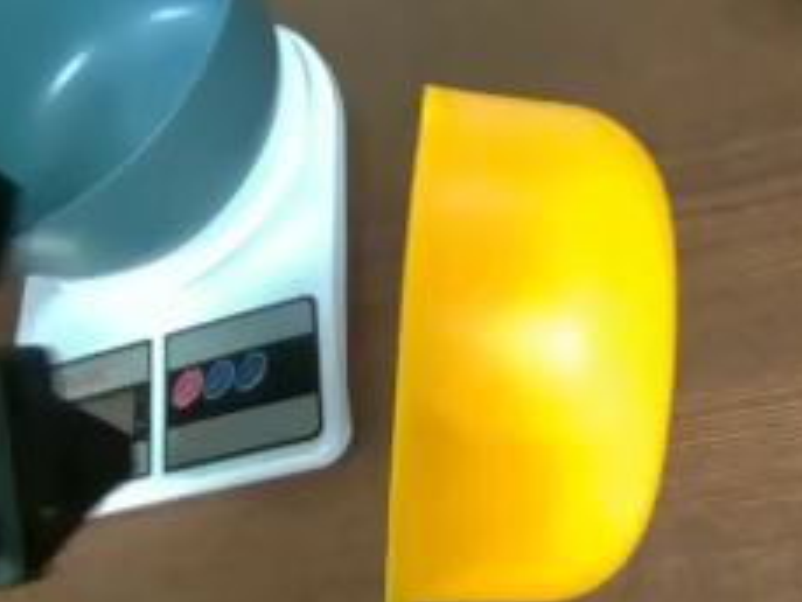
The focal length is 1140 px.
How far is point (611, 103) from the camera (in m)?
0.43
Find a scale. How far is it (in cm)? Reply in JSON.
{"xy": [194, 341], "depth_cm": 43.8}
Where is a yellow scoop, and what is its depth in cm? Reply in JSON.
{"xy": [544, 278], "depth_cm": 9.8}
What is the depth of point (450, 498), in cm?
9.6
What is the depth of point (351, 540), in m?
0.39
